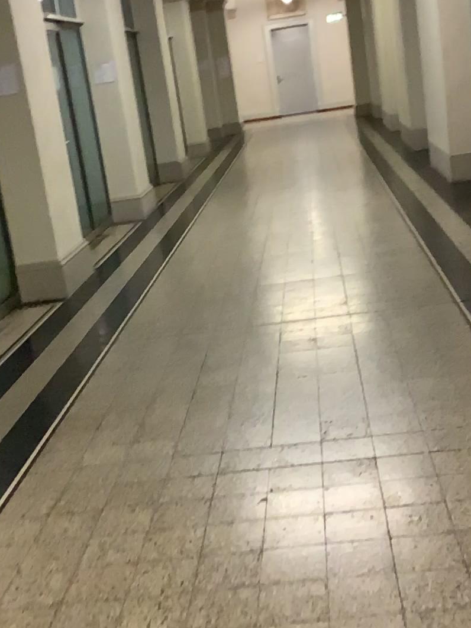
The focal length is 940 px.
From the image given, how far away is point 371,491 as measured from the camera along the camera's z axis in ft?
10.8

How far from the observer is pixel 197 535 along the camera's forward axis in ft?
10.4

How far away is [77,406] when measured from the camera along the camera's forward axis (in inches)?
180

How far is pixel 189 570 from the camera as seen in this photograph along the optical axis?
295 cm

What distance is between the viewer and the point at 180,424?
416 cm

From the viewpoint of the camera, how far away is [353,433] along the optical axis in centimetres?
379

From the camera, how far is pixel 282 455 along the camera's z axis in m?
3.68

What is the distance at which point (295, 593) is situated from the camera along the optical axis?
9.03ft
